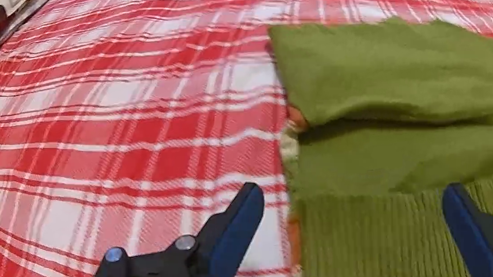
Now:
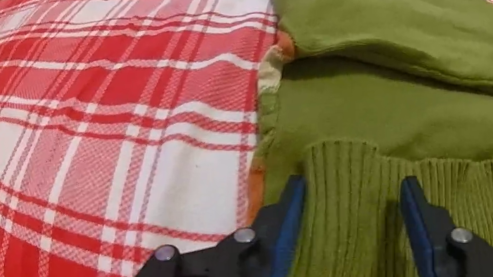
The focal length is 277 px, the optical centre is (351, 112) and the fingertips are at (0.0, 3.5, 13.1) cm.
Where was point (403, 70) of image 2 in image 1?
[396, 120]
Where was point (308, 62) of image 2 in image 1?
[318, 129]
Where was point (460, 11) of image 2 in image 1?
[443, 49]
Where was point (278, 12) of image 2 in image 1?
[285, 85]
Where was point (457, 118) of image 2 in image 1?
[443, 152]
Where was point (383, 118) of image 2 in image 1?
[382, 165]
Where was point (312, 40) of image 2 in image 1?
[317, 111]
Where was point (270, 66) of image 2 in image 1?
[288, 137]
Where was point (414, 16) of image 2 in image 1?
[400, 67]
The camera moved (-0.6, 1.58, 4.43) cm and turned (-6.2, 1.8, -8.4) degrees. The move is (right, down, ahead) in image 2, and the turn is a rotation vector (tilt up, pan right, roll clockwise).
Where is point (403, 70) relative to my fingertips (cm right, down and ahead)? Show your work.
In image 1: (396, 120)
Lens distortion: small
Corrected for the turn = (396, 120) rotated by (6.2, -1.8, 8.4) degrees = (388, 96)
Disparity in y = 96 - 70 = 26 px
Pixels from centre = 96 - 112 = -16 px
Depth = (focal length * move down - pixels from centre * move ahead) / disparity = (277 * 1.58 - (-16) * 4.43) / 26 = (437.66 - (-70.88)) / 26 = 508.54 / 26 = 19.6 cm
Right of the camera = (x - centre x) * depth / focal length = (403 - 351) * 19.6 / 277 = 3.7 cm
Down from the camera = (y - centre y) * depth / focal length = (70 - 112) * 19.6 / 277 = -3.0 cm
From the fingertips = (right, down, depth) - fingertips = (3.7, -3.0, 19.6) - (0.0, 3.5, 13.1) = (3.7, -6.5, 6.5) cm
Between the fingers? no
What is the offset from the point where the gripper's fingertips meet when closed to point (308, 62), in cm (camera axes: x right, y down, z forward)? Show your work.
In image 1: (318, 129)
Lens distortion: small
Corrected for the turn = (318, 129) rotated by (6.2, -1.8, 8.4) degrees = (309, 93)
Disparity in y = 93 - 62 = 31 px
Pixels from centre = 93 - 112 = -19 px
Depth = (focal length * move down - pixels from centre * move ahead) / disparity = (277 * 1.58 - (-19) * 4.43) / 31 = (437.66 - (-84.17)) / 31 = 521.83 / 31 = 16.8 cm
Right of the camera = (x - centre x) * depth / focal length = (308 - 351) * 16.8 / 277 = -2.6 cm
Down from the camera = (y - centre y) * depth / focal length = (62 - 112) * 16.8 / 277 = -3.0 cm
From the fingertips = (right, down, depth) - fingertips = (-2.6, -3.0, 16.8) - (0.0, 3.5, 13.1) = (-2.6, -6.5, 3.7) cm
Between the fingers? no
